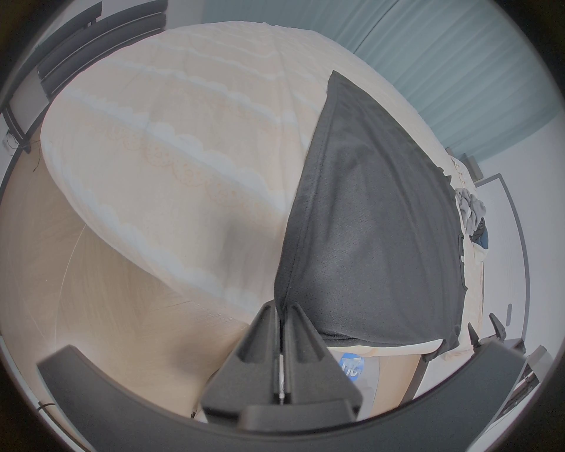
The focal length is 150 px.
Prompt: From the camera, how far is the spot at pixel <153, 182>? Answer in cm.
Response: About 8.3 cm.

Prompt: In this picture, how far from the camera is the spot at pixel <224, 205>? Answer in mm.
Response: The depth is 98 mm.

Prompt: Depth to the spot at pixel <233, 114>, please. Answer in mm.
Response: That's 115 mm.

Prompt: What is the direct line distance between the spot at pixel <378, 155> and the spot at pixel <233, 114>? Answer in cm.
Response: Somewhere around 18.6 cm.

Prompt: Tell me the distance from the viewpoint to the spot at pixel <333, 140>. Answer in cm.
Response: 14.6 cm, roughly.

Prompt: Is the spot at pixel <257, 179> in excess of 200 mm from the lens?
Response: no

